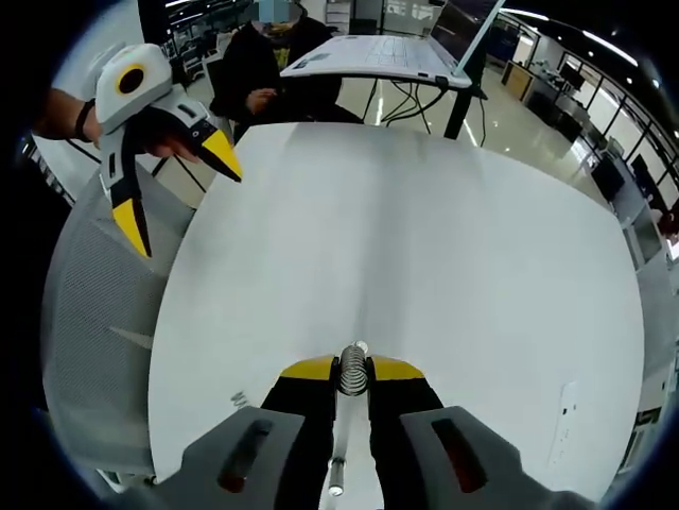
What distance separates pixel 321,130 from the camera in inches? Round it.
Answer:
14
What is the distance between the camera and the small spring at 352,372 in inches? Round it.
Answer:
4
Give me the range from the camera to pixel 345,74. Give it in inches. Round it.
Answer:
9
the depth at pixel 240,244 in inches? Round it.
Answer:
10
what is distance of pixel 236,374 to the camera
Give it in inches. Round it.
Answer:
8
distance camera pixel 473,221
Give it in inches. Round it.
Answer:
11
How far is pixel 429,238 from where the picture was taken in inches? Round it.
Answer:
10
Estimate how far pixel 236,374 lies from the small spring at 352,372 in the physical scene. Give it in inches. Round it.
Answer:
6
